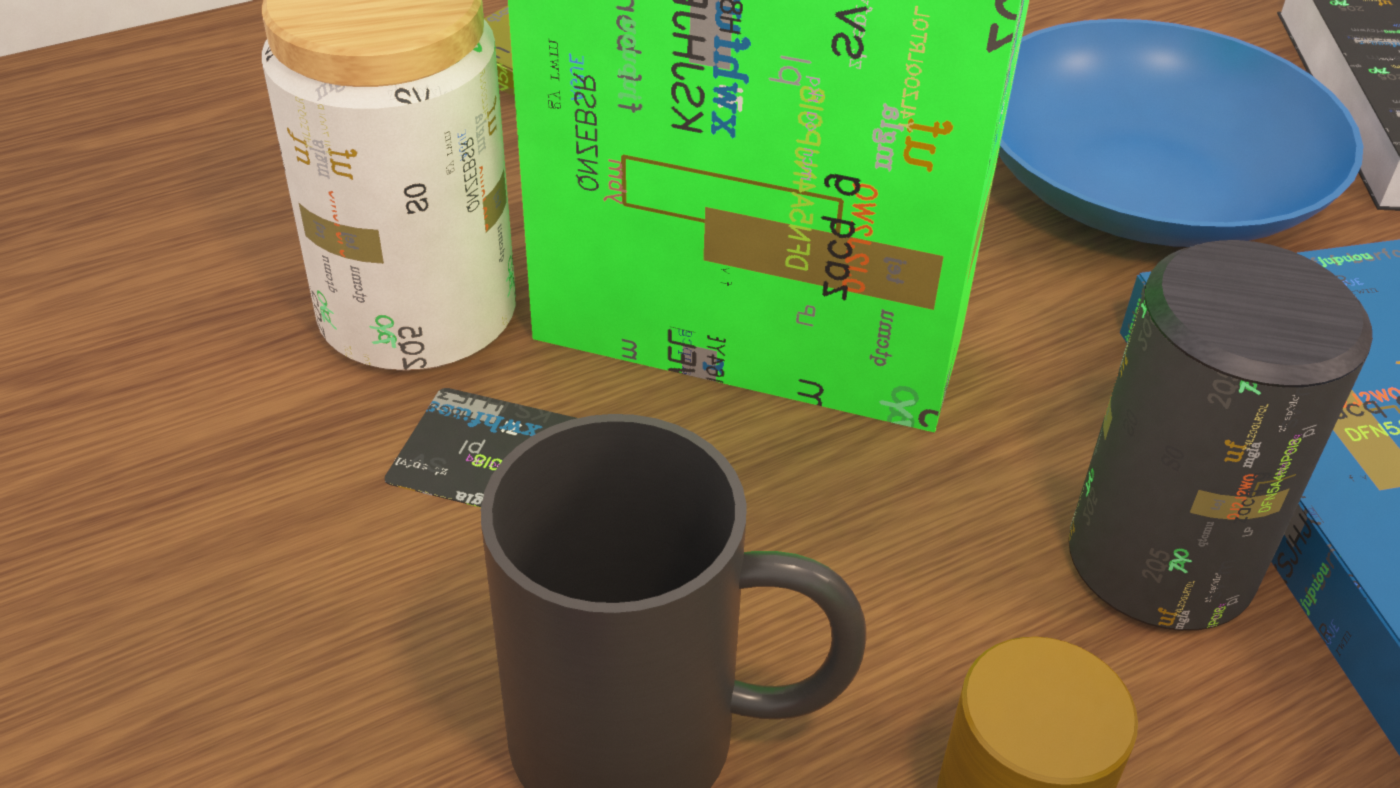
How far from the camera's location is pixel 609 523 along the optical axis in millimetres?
432

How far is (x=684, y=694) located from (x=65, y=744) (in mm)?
203

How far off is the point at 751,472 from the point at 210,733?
20.9 centimetres

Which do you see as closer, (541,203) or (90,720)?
(90,720)

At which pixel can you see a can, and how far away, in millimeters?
(1214,429), 420 millimeters

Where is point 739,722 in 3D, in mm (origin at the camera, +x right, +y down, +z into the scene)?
(13, 105, 455)

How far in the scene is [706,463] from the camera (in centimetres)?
39.7

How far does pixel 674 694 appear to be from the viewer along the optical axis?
385 mm

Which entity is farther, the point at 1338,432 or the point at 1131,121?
the point at 1131,121

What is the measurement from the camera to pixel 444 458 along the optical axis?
535mm

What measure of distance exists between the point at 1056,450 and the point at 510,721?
243mm

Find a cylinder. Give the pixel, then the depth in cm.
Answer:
[1039,720], 39.5 cm

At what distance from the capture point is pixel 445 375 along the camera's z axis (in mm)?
569

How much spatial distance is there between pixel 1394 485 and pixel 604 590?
27.6cm

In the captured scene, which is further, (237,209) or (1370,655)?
(237,209)

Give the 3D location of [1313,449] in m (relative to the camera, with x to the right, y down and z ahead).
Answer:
(0.185, 0.017, 0.429)

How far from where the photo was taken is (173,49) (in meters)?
0.745

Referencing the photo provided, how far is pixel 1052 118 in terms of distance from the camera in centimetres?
70.1

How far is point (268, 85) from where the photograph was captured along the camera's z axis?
1.641ft
